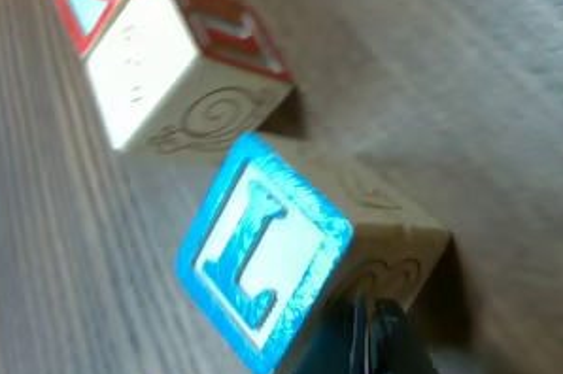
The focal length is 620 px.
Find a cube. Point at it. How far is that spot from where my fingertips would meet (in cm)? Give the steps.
Where the fingertips would meet: pixel (364, 327), depth ≈ 9.5 cm
Cube: pixel (189, 76), depth ≈ 12.2 cm
Ahead = object depth - fingertip depth = 12.2 - 9.5 = 2.7 cm
Right of the fingertips ≈ -3.5 cm
Down from the fingertips ≈ -4.0 cm
Straight-line distance = sqrt(ahead^2 + right^2 + down^2) = sqrt(2.7^2 + (-3.5)^2 + (-4.0)^2) = 6.0 cm
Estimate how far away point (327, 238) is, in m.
0.091
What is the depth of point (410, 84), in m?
0.124
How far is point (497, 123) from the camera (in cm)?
11.1
